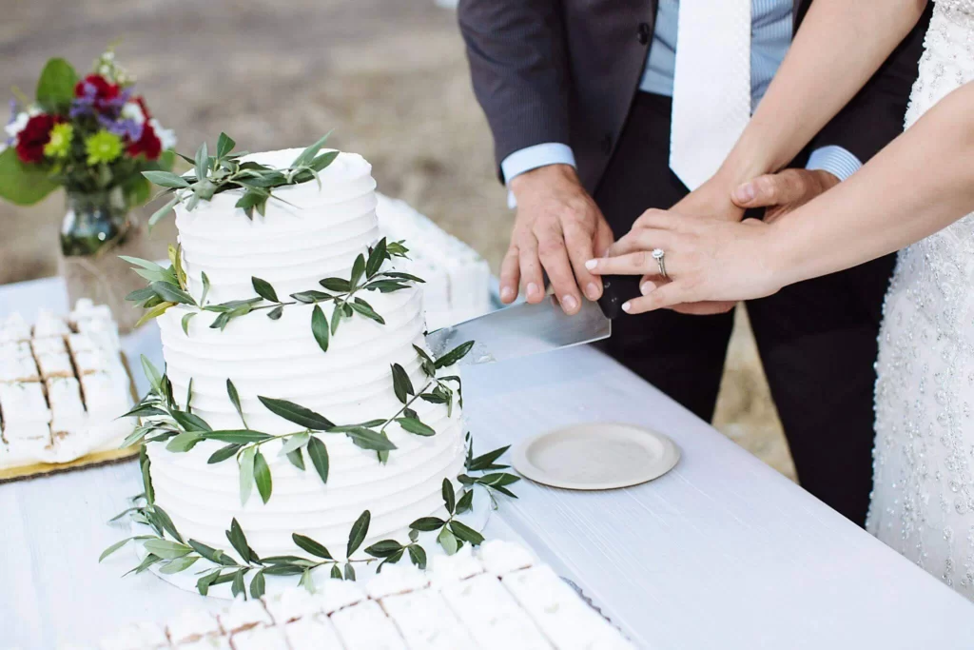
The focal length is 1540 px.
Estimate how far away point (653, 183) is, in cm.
180.4
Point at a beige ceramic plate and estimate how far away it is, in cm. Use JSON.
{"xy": [595, 457], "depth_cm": 135.6}
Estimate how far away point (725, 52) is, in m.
1.625
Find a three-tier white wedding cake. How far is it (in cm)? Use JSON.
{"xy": [297, 372], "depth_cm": 112.8}
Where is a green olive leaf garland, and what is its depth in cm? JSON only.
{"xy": [291, 565], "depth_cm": 114.8}
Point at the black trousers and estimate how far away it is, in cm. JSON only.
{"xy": [782, 326], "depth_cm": 180.3}
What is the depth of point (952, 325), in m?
1.423
